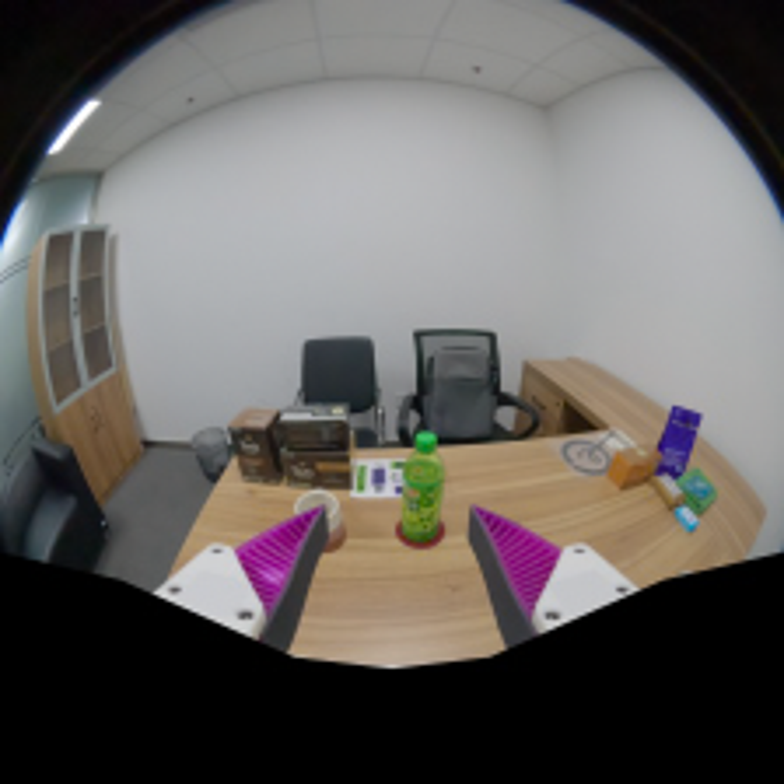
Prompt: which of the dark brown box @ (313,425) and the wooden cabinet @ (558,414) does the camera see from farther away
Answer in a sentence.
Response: Given the dark brown box @ (313,425) and the wooden cabinet @ (558,414), the farther one from the lens is the wooden cabinet.

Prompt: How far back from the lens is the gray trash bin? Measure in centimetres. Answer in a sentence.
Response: The gray trash bin appears at a camera distance of 164.1 cm.

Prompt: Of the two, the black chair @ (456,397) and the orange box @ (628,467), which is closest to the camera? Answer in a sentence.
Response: Between the black chair @ (456,397) and the orange box @ (628,467), the lens is nearest to the orange box.

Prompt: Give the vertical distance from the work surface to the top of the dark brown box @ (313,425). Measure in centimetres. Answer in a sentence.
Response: Measured up from the work surface, the highest point of the dark brown box @ (313,425) is at 16.7 cm.

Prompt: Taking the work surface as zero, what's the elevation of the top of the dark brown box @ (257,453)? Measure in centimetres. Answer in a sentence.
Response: Measured up from the work surface, the highest point of the dark brown box @ (257,453) is at 14.9 cm.

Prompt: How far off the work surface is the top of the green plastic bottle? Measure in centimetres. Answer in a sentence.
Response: The top of the green plastic bottle is 19.9 cm above the work surface.

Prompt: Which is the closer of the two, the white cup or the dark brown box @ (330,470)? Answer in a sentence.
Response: Measured from the camera, the closer of the white cup and the dark brown box @ (330,470) is the white cup.

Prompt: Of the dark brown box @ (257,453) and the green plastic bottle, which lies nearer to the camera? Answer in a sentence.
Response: Comparing the dark brown box @ (257,453) with the green plastic bottle, the nearer to the camera is the green plastic bottle.

